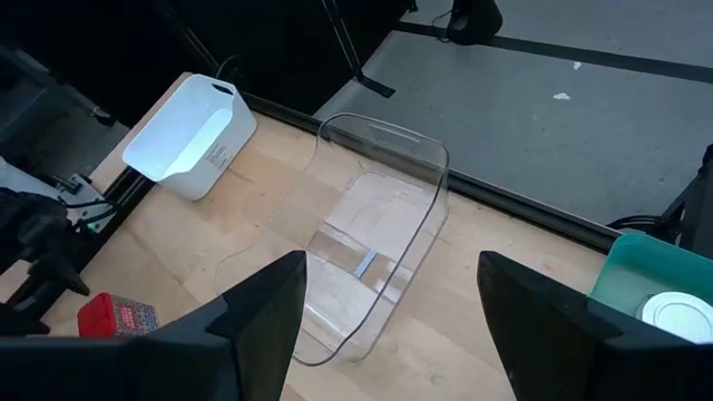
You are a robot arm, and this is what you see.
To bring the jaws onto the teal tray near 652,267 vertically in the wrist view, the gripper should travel 4.8 inches down.
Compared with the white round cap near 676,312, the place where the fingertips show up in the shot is higher.
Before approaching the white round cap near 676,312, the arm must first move 8.1 inches to the right and 3.9 inches down.
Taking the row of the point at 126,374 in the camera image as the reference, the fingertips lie above it.
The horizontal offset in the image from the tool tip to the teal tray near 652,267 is 10.6 inches to the right.
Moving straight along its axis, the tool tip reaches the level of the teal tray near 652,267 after 7.9 inches.
